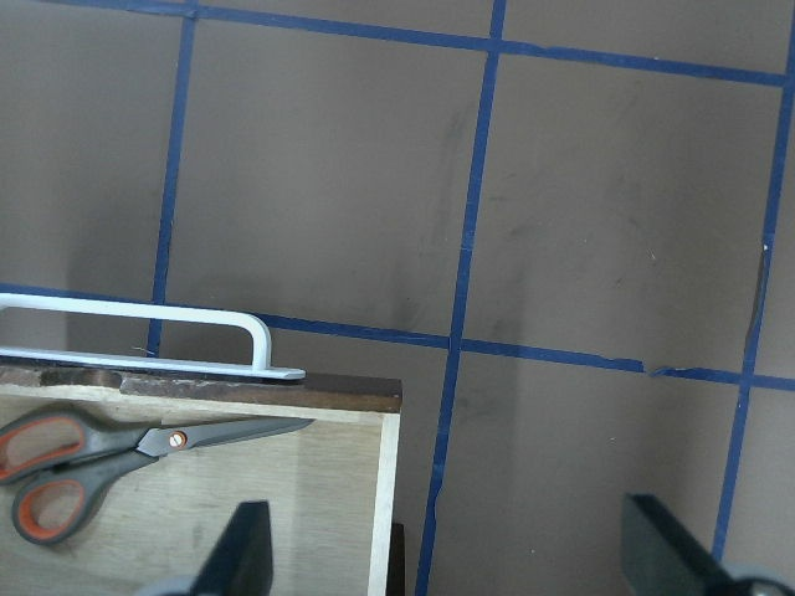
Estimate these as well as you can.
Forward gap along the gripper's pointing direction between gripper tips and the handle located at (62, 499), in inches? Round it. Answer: roughly 7 inches
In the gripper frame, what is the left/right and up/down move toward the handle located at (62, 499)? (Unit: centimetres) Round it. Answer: 22 centimetres left / 8 centimetres down
